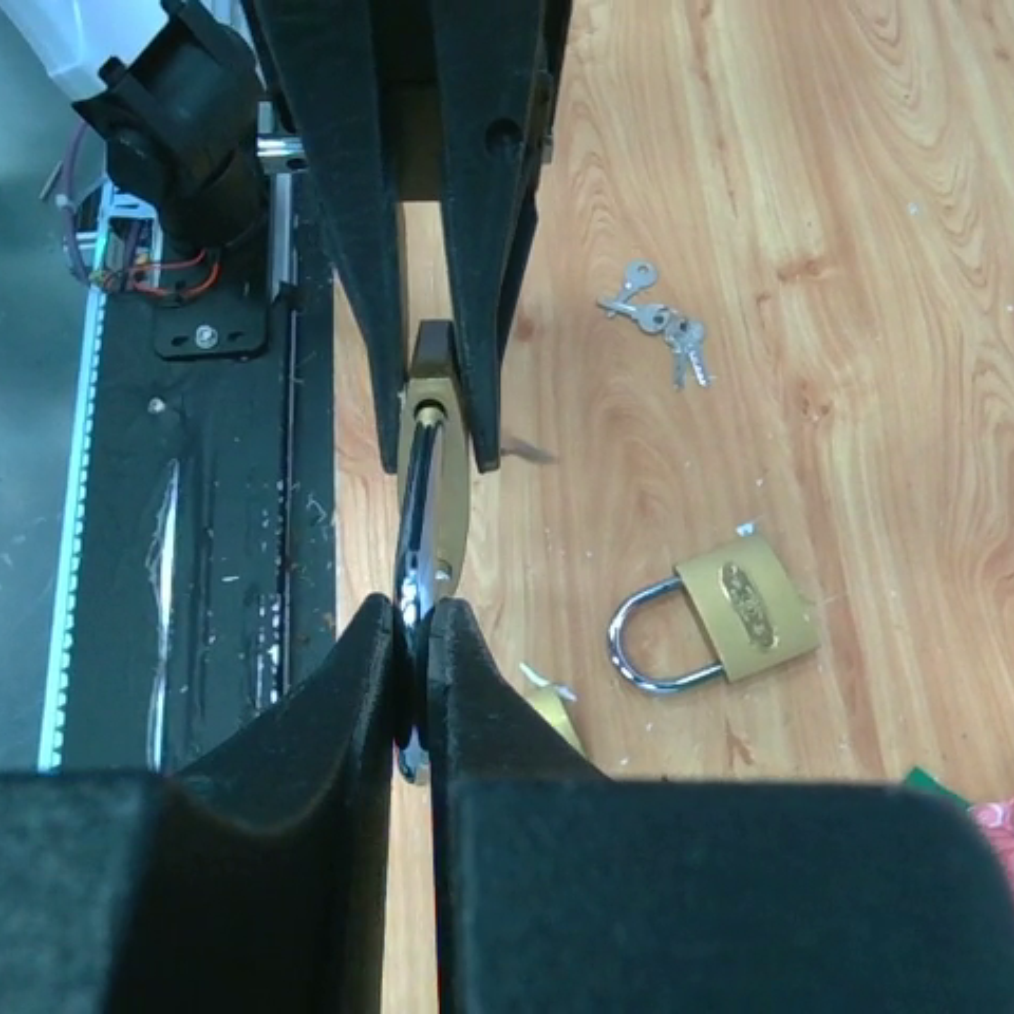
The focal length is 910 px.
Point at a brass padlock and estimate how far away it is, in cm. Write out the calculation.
Location: (748, 611)
Opposite edges: (616, 663), (792, 587)
Size in the image = √((792 - 616)² + (663 - 587)²) = 192 px
Physical size ≈ 9.8 cm
Distance = focal length · physical size / size in the image = 910 · 9.8 / 192 = 46.4 cm
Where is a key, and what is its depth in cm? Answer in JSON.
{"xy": [636, 275], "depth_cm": 54.6}
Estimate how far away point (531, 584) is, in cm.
49.0
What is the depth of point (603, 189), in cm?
57.0
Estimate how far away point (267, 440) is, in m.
0.53
